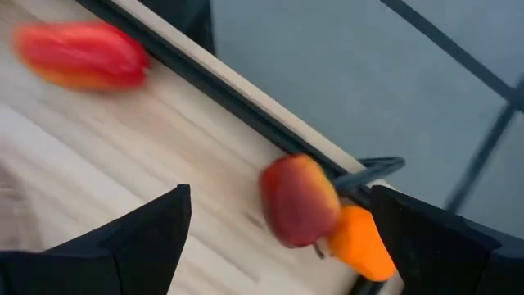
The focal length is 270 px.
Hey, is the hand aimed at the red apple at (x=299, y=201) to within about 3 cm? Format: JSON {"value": false}
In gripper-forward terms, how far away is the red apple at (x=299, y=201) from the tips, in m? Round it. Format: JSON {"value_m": 0.11}
